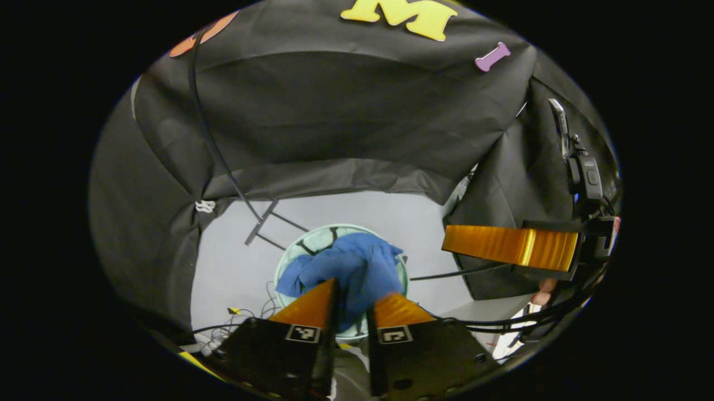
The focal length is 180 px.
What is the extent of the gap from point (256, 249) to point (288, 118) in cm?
73.9

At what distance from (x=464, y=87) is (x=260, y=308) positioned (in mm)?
1363

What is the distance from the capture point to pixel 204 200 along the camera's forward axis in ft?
2.501

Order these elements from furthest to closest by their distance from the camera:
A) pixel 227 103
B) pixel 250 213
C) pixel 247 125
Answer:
1. pixel 250 213
2. pixel 247 125
3. pixel 227 103

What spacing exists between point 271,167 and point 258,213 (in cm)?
37.2

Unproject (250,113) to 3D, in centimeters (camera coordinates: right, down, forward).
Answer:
(-36.7, -35.3, 46.2)

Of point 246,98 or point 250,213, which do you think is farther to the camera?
point 250,213

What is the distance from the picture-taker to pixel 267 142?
23.66 inches

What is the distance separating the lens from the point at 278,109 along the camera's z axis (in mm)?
485

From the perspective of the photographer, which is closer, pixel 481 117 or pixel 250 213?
pixel 481 117

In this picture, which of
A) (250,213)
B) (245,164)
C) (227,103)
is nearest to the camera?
(227,103)

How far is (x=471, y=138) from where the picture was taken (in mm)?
653

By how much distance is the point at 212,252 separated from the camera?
0.720 meters

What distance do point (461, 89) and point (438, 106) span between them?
0.423 ft

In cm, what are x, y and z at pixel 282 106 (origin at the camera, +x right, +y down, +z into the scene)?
(-24.7, -36.9, 47.6)

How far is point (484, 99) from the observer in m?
0.430

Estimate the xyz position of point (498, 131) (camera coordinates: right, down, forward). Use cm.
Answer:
(66.4, -38.1, 56.2)

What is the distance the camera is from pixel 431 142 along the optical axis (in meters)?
0.689

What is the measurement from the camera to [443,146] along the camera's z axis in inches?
28.05

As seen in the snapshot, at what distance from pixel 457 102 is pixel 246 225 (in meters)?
1.228

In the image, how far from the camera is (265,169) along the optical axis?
2.406ft

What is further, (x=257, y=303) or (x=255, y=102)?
(x=257, y=303)

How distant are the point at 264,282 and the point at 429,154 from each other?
1064mm
